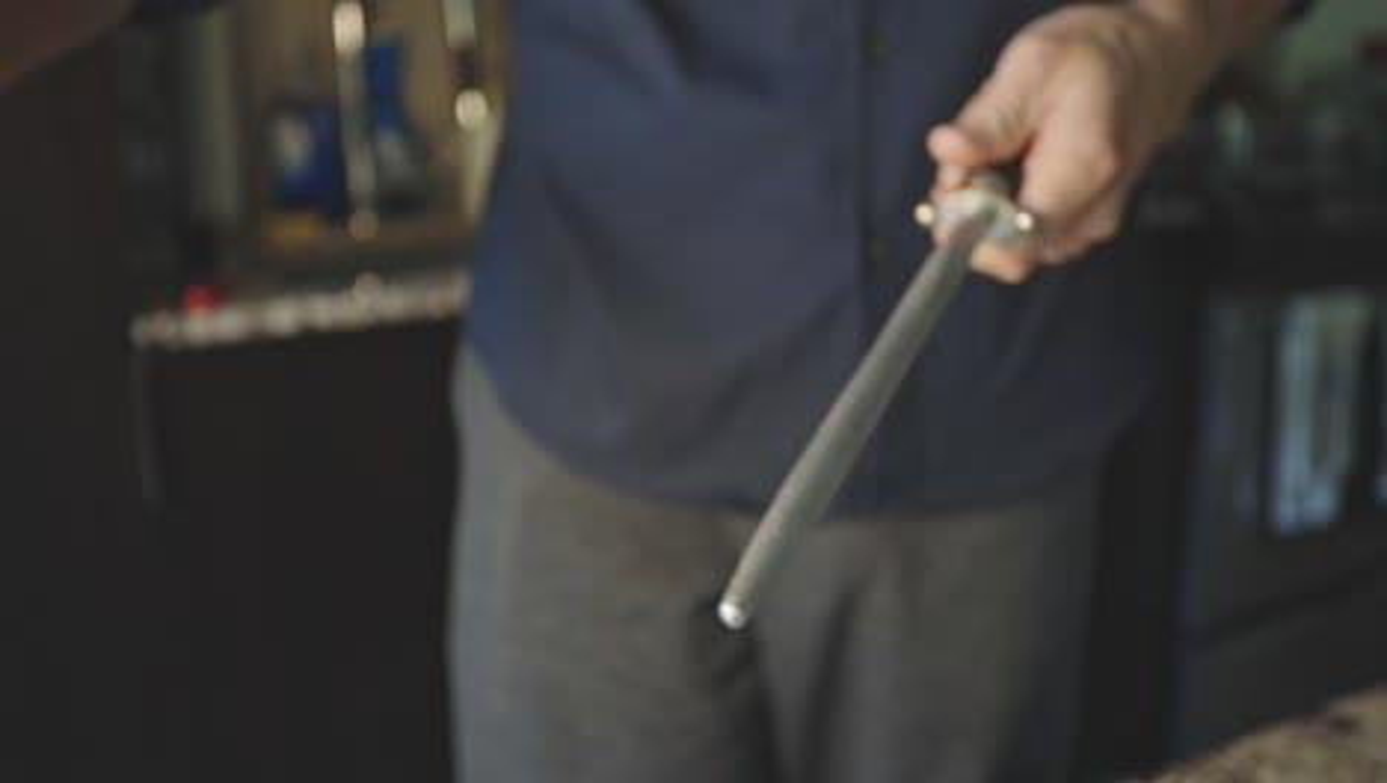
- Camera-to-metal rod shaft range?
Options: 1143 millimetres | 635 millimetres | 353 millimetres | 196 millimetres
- 1143 millimetres
